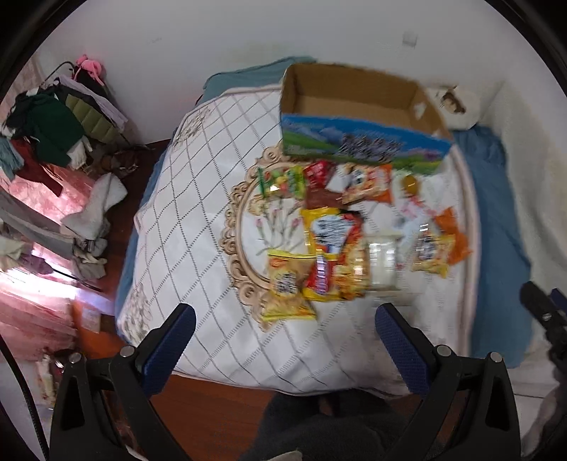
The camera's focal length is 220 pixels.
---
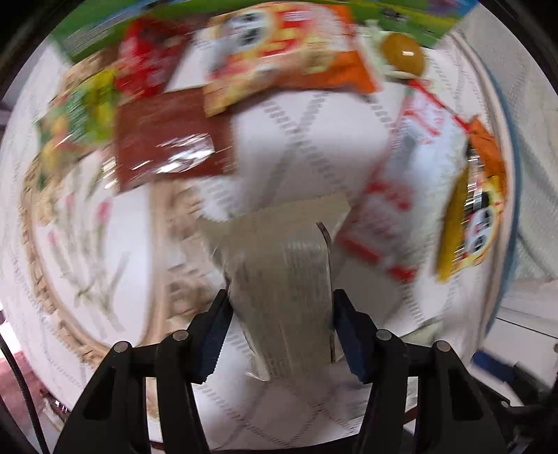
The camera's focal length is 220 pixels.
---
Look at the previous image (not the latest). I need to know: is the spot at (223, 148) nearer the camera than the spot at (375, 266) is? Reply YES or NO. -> NO
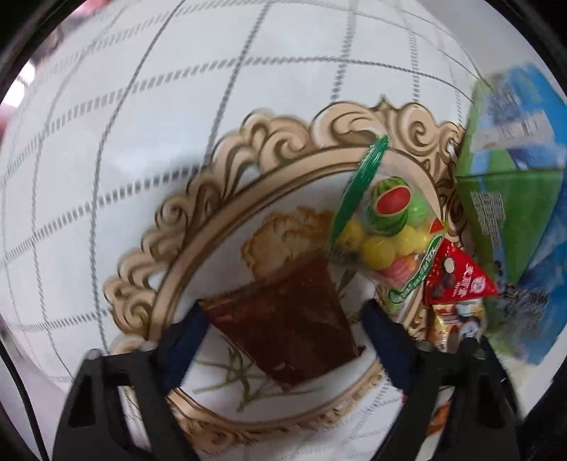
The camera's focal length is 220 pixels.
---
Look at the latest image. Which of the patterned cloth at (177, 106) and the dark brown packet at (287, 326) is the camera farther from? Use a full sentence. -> Comparing the dark brown packet at (287, 326) and the patterned cloth at (177, 106), the more distant object is the dark brown packet.
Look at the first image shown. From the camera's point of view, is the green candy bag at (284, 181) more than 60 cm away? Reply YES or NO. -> NO
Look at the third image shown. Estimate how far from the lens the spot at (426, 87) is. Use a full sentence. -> Looking through the camera, the spot at (426, 87) is about 10.6 cm away.
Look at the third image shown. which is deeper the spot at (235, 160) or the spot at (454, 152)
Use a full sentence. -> Of the pair the spot at (235, 160) and the spot at (454, 152), the one farther out is the spot at (454, 152).
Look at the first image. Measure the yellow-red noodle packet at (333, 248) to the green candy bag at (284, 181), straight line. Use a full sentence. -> Taking depth into account, the yellow-red noodle packet at (333, 248) and the green candy bag at (284, 181) are 16.2 cm apart.
